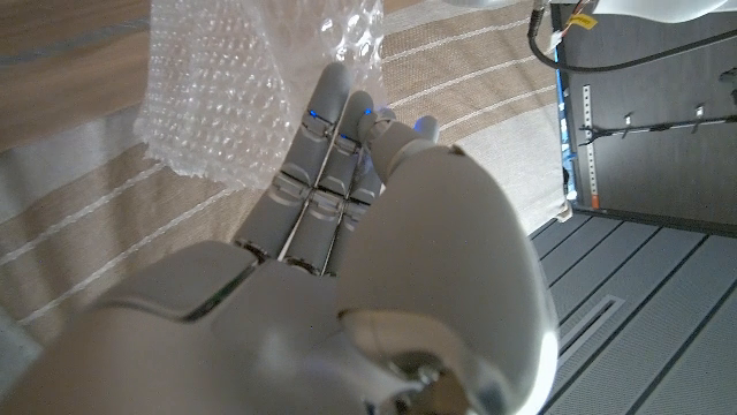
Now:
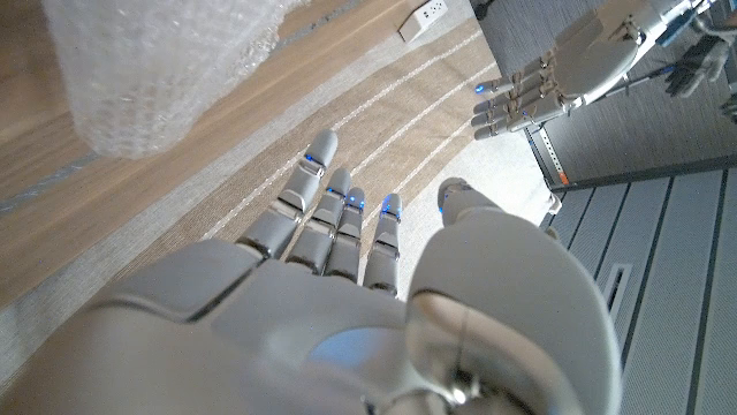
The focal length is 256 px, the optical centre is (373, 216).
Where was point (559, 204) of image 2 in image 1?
[568, 214]
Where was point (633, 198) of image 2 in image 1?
[657, 243]
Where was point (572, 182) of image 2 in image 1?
[603, 209]
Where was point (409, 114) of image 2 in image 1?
[448, 75]
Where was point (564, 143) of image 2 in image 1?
[608, 166]
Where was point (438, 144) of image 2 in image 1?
[467, 113]
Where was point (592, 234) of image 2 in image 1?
[600, 262]
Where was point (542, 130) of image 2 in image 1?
[590, 146]
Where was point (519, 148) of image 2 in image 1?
[549, 145]
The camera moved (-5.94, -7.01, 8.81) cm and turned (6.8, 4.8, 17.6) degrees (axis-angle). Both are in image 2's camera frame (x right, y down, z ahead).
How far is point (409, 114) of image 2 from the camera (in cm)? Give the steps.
Match in image 1: (448, 75)
Lens distortion: small, but non-square pixels can throw off triangulation
Depth ≈ 74.7 cm
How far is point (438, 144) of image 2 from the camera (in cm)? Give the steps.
Match in image 1: (467, 113)
Lens distortion: small, but non-square pixels can throw off triangulation
Depth ≈ 79.0 cm
